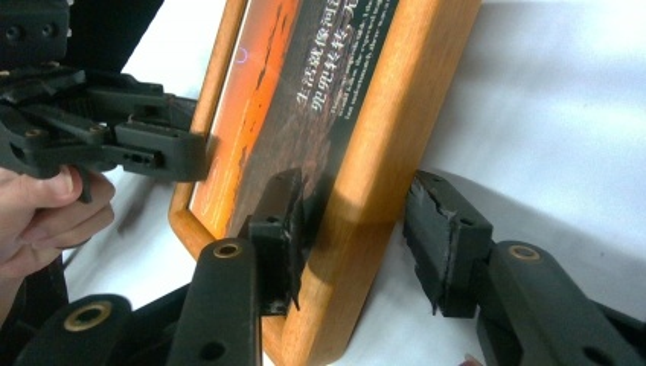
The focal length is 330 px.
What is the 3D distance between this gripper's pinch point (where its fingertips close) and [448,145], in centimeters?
4.2

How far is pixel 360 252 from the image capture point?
0.279 feet

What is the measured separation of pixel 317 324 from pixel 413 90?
6.1cm

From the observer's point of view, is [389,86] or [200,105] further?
[200,105]

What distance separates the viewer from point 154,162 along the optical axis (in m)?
0.152

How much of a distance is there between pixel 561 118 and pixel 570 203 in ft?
0.089

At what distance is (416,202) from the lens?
87mm

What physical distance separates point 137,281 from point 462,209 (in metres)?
0.218

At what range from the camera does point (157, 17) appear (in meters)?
0.443

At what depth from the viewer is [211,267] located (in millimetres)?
63

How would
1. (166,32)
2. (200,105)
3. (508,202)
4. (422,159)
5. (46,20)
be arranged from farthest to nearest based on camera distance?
(166,32), (46,20), (200,105), (422,159), (508,202)

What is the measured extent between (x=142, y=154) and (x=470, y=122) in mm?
140

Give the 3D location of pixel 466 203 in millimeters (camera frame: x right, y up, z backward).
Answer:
(33, -5, -76)

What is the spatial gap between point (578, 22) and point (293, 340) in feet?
0.430

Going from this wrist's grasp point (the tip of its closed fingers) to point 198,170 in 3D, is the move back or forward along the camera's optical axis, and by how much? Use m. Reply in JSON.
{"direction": "forward", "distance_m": 0.045}

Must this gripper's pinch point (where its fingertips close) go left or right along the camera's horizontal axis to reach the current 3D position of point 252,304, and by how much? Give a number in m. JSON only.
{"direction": "left", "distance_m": 0.020}

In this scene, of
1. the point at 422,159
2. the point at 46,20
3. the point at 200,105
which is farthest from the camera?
the point at 46,20

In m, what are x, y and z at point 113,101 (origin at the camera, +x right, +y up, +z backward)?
(-0.123, 0.048, -0.194)

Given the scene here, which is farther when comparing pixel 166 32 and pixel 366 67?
pixel 166 32

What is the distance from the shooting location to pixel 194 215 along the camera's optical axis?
6.61 inches

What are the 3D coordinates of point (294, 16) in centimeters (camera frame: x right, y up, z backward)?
(-1.0, 5.9, -11.7)

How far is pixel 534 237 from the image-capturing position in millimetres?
94

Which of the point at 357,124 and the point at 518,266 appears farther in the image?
the point at 357,124

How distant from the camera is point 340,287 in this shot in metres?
0.084

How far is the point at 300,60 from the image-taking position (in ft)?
0.352

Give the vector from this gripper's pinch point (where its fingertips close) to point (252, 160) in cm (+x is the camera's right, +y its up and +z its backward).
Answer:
(-3.6, 1.5, -1.4)

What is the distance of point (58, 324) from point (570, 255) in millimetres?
115
